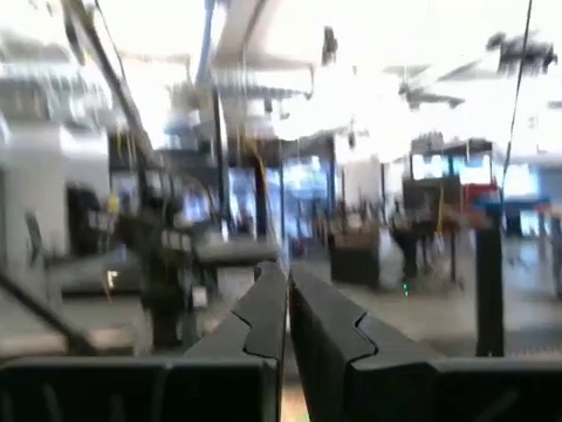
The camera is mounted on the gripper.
Comparing how far the spot at (264, 108) and the spot at (121, 155) are from the camera, the nearer is the spot at (121, 155).
A straight line from the spot at (111, 117) to the spot at (512, 235) would be 4.9 m long.
The spot at (396, 288) lies at roughly 4.9 m from the camera.
From the spot at (272, 36) to the spot at (479, 39) it is 2.3 m.
Along the camera's viewing axis, the spot at (272, 36) is 3.9 m out.
The estimated depth of the spot at (111, 117) from the camera is 4.0 m.
Along the camera's viewing axis, the spot at (479, 39) is 4.2 m out.
The range from the camera to the spot at (512, 235) is 4.8 m.
